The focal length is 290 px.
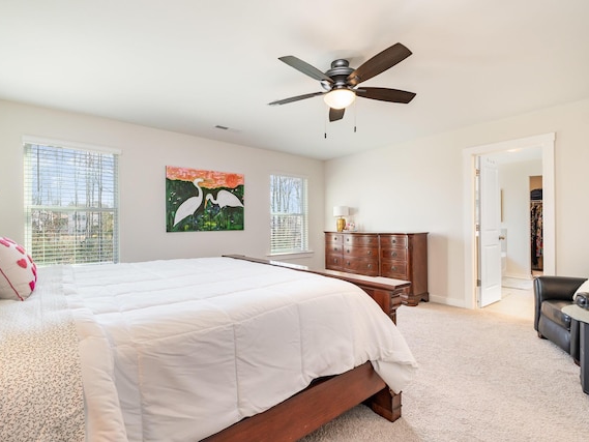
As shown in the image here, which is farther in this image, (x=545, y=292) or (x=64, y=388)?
(x=545, y=292)

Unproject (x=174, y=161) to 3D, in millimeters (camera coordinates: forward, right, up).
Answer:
(4185, -1747, 854)

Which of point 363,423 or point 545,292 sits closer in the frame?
point 363,423

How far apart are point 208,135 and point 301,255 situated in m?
2.75

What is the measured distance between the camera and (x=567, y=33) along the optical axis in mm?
2123

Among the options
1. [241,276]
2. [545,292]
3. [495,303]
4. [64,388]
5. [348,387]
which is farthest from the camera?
[495,303]

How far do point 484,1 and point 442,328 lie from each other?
3.06 metres

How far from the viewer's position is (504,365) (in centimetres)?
256

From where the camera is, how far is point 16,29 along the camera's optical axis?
6.33 feet

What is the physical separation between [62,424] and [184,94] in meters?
2.93

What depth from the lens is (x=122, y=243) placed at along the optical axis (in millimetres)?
3720

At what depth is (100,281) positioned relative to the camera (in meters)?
1.99

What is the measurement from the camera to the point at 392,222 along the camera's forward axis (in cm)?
510

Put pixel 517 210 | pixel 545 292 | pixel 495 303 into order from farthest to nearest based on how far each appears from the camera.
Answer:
1. pixel 517 210
2. pixel 495 303
3. pixel 545 292

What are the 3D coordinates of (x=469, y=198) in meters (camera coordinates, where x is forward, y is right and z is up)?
(4.18, 2.43, 0.32)

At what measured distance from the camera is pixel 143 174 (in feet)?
12.8

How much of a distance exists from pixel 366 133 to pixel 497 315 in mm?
3014

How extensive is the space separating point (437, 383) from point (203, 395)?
1900 millimetres

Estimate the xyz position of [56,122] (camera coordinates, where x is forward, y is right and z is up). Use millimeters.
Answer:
(3294, -2763, 1139)

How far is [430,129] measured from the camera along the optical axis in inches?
169

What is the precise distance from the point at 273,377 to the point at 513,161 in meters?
7.37

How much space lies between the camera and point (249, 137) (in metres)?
4.43
